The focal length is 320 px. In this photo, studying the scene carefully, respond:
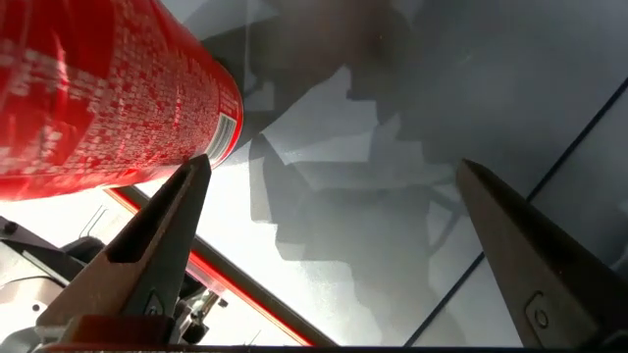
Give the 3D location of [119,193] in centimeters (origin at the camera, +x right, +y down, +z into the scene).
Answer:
(-10.9, 1.0, 17.9)

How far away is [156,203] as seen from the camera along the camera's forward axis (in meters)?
0.093

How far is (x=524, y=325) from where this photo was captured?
8.3 cm

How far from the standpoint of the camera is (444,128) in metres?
0.188

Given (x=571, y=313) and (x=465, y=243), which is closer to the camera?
(x=571, y=313)

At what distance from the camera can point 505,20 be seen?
188mm

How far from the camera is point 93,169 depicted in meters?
0.080

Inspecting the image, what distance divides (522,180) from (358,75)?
0.383ft

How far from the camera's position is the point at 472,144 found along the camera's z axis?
0.189m

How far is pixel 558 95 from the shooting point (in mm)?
191

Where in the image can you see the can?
(98,98)

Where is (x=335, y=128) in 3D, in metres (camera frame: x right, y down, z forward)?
(0.013, -0.027, 0.185)

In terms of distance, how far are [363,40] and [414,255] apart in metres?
0.128

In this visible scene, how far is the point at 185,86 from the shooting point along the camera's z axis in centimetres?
10.1

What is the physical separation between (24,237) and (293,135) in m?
0.315

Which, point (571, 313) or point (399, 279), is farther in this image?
point (399, 279)

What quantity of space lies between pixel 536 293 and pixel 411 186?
0.366 feet
